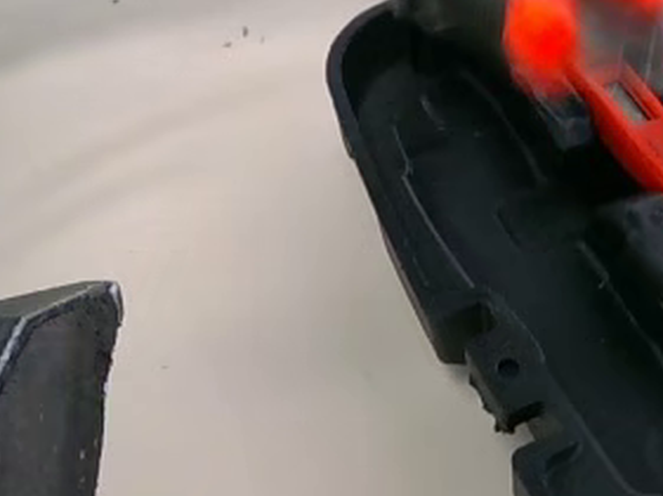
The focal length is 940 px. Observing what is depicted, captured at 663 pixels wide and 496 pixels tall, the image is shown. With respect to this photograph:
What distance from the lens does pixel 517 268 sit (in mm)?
239

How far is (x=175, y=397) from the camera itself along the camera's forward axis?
0.236 meters

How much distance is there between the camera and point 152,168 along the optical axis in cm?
28.3

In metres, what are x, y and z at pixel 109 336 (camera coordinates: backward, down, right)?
(-0.100, 0.009, -0.024)

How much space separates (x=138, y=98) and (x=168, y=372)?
0.103 meters

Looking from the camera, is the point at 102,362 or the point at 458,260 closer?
the point at 102,362

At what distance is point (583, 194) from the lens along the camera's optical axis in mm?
253

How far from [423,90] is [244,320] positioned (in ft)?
0.286

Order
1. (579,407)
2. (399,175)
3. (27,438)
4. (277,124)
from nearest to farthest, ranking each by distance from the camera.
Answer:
(27,438), (579,407), (399,175), (277,124)

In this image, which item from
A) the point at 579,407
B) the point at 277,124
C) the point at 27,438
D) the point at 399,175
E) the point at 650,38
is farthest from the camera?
the point at 277,124

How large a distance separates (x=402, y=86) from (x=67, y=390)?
20.7cm

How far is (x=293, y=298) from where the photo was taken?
9.87 inches

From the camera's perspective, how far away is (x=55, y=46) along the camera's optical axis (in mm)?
320

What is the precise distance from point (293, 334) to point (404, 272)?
0.038m

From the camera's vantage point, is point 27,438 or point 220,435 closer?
point 27,438

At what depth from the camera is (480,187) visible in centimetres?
25.5

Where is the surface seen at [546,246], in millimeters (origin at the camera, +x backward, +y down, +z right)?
(-243, 0, 56)

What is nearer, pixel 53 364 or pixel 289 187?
pixel 53 364

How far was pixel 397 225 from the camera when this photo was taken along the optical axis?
0.758ft

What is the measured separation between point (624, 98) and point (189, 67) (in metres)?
0.138

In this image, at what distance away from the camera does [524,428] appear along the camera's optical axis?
21.9cm

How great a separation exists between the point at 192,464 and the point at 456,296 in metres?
0.075

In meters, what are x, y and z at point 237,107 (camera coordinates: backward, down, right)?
(-0.296, -0.044, -0.029)
